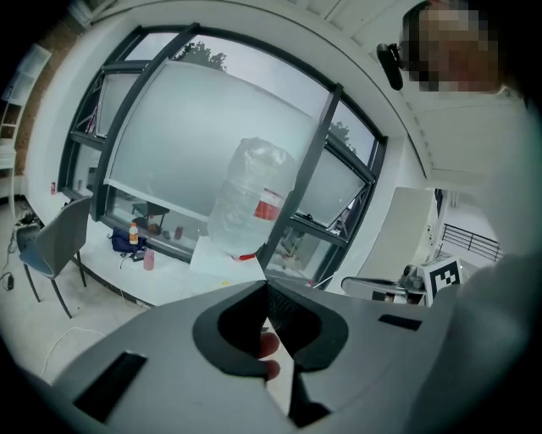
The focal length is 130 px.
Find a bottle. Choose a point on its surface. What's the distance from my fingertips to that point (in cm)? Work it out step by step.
Where the fingertips would meet: at (277, 275), depth ≈ 11.0 cm
Bottle: at (249, 199), depth ≈ 40.2 cm
Forward = object depth − fingertip depth = 40.2 − 11.0 = 29.2 cm
Right of the fingertips ≈ -6.9 cm
Down from the fingertips ≈ -10.7 cm
Total distance = √(forward² + right² + down²) = √(29.2² + (-6.9)² + (-10.7)²) = 31.9 cm
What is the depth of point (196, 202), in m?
0.93
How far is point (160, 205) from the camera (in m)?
0.86
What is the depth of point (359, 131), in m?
1.18
